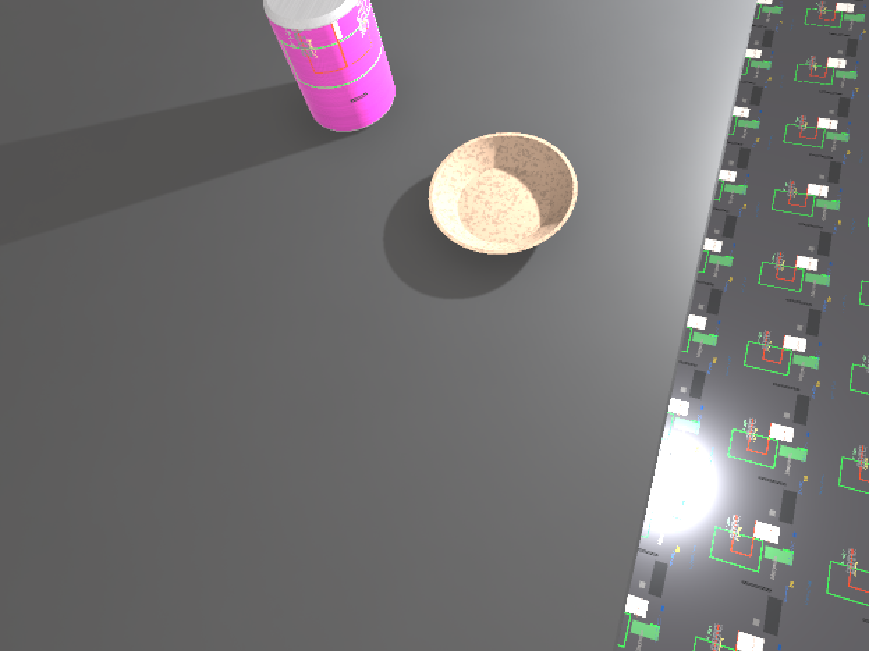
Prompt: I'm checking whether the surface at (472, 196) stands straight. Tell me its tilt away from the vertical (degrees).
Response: 90 deg

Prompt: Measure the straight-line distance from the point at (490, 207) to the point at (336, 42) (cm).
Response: 16.0 cm

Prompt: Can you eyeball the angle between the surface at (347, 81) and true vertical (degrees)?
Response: 0 deg

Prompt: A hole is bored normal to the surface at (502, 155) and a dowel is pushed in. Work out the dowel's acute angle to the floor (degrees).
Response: 48 deg

